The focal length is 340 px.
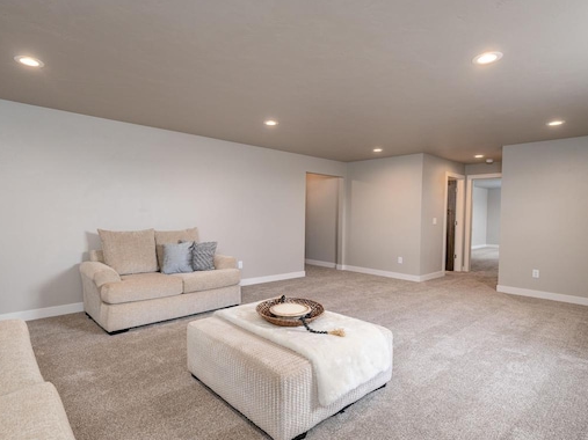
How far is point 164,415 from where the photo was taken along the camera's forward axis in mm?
1961

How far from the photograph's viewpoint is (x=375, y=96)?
322 cm

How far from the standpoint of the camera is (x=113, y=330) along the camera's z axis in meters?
3.15

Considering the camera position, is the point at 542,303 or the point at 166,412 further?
the point at 542,303

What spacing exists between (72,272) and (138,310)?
1226 mm

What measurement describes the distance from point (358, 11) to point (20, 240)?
393cm

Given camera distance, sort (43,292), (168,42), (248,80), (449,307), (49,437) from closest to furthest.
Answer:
1. (49,437)
2. (168,42)
3. (248,80)
4. (43,292)
5. (449,307)

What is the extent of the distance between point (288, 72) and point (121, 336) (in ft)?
9.30

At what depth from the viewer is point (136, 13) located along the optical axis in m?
1.91

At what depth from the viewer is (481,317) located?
402 cm

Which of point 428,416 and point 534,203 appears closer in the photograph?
point 428,416

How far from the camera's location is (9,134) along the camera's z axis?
11.3 ft

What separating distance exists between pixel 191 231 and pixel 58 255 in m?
1.55

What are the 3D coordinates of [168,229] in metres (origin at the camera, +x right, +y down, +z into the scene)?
(-1.76, 0.14, 4.65)

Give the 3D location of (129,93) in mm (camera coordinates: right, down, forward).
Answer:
(-1568, -1205, 3155)

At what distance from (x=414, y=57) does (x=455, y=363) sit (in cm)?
238

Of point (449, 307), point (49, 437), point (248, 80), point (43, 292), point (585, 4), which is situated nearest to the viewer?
point (49, 437)

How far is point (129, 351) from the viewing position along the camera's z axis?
2.82 m

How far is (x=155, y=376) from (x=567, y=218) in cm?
560

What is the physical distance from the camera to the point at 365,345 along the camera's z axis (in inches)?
81.7

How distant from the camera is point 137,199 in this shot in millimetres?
4352

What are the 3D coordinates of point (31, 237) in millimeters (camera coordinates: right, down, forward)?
(-2881, 198, 3584)

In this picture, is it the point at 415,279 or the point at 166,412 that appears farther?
the point at 415,279
